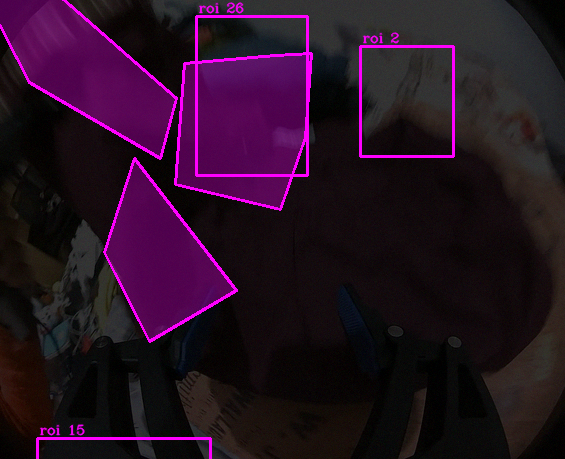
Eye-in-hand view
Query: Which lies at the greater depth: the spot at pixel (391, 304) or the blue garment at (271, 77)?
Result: The blue garment at (271, 77) is further away.
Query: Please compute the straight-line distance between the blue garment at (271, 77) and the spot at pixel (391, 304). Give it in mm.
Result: Close to 285 millimetres.
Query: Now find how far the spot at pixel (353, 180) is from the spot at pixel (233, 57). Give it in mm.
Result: Approximately 305 millimetres.
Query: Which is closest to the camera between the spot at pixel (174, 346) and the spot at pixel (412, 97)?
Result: The closer one is the spot at pixel (174, 346).
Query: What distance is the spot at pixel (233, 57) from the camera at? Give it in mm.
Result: Roughly 286 millimetres.
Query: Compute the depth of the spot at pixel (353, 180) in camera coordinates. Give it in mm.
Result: The depth is 221 millimetres.
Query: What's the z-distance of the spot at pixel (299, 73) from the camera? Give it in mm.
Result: Approximately 217 millimetres.
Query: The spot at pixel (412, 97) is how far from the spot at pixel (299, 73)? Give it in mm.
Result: About 217 millimetres, straight-line.
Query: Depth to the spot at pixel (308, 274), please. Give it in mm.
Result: 168 millimetres from the camera.
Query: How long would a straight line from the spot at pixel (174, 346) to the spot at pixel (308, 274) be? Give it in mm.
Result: 120 millimetres
